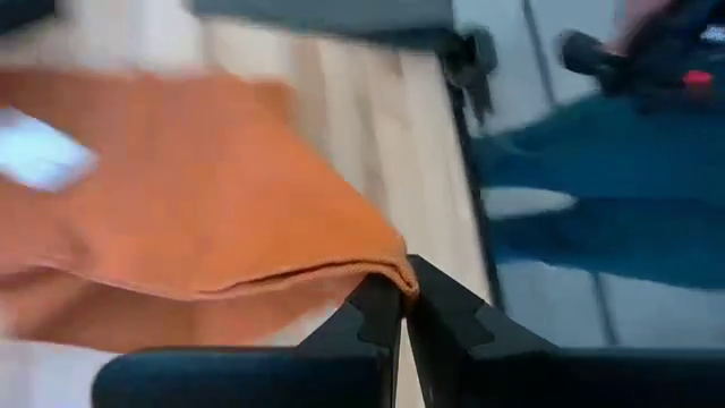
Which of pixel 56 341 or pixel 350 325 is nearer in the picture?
pixel 350 325

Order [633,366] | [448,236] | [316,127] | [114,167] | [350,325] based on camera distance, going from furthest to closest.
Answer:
[448,236]
[316,127]
[114,167]
[350,325]
[633,366]

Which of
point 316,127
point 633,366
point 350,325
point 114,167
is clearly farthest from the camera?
point 316,127

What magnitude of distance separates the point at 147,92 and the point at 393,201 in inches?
8.29

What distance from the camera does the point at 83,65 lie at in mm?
245

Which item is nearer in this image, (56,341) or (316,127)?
(56,341)

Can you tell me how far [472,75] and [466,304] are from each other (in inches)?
13.34

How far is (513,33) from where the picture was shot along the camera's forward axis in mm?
1811

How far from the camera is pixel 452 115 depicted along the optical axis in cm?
39.2

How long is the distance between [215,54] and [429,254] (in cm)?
24.9

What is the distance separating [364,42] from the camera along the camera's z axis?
35.6 cm

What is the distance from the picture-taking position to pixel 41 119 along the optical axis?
0.746 ft

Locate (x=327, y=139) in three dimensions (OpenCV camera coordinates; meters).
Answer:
(-0.032, -0.058, 0.318)

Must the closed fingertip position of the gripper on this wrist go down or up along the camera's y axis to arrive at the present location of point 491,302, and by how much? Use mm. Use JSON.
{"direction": "down", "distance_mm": 76}

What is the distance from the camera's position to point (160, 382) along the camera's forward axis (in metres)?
0.035

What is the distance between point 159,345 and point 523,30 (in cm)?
212.5

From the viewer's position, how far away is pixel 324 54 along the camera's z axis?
13.12 inches

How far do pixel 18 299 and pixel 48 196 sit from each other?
0.060 metres

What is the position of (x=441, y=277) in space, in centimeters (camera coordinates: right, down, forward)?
(1.8, 1.7, 8.7)

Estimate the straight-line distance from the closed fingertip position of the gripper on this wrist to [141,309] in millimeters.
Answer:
199

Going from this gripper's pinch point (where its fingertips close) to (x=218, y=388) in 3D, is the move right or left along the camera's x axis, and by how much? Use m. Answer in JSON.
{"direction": "left", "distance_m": 0.024}

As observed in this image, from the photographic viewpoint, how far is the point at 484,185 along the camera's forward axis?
15.57 inches

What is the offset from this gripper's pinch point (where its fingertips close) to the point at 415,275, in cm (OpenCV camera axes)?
(0.2, -0.2, -2.1)

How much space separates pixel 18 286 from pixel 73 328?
37 mm

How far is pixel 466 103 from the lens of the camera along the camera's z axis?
386mm

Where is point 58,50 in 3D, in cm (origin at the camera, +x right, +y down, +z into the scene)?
(-20.3, -10.4, 24.0)

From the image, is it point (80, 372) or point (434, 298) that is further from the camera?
point (80, 372)
